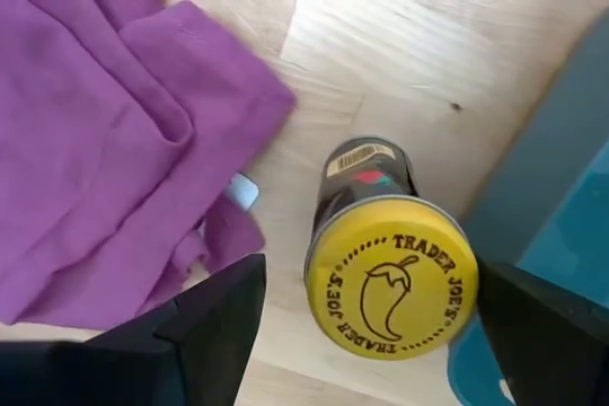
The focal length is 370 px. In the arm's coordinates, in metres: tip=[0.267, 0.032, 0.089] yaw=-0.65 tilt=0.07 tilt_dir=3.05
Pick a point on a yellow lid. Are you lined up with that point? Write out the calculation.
Yellow lid: at (391, 281)
Spot straight below the gripper: (371, 267)
Error right in the picture ≈ 0.006 m
Error up in the picture ≈ 0.002 m
Picture right, in the arm's axes = (cos(yaw), sin(yaw)) = (cos(-0.65), sin(-0.65)) = (0.796, -0.605)
Picture up, in the arm's axes = (-sin(yaw), cos(yaw)) = (0.605, 0.796)
Move = error right × picture right + error up × picture up = 0.006 × (0.796, -0.605) + 0.002 × (0.605, 0.796) = (0.006, -0.002) m
New position = tip + move = (0.267, 0.032) + (0.006, -0.002) = (0.273, 0.030) m
Distance to move = √(0.006² + (-0.002)²) = 0.006 m
Lined up (within 0.02 m)? 0.006 < 0.02, so yes
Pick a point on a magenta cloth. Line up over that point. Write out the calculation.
Magenta cloth: at (131, 106)
Spot straight below the gripper: (371, 267)
Error right in the picture ≈ -0.103 m
Error up in the picture ≈ 0.038 m
Picture right, in the arm's axes = (cos(yaw), sin(yaw)) = (cos(-0.65), sin(-0.65)) = (0.796, -0.605)
Picture up, in the arm's axes = (-sin(yaw), cos(yaw)) = (0.605, 0.796)
Move = error right × picture right + error up × picture up = -0.103 × (0.796, -0.605) + 0.038 × (0.605, 0.796) = (-0.059, 0.093) m
New position = tip + move = (0.267, 0.032) + (-0.059, 0.093) = (0.208, 0.125) m
Distance to move = √((-0.059)² + 0.093²) = 0.110 m
Already lined up (within 0.02 m)? 0.110 ≥ 0.02, so no
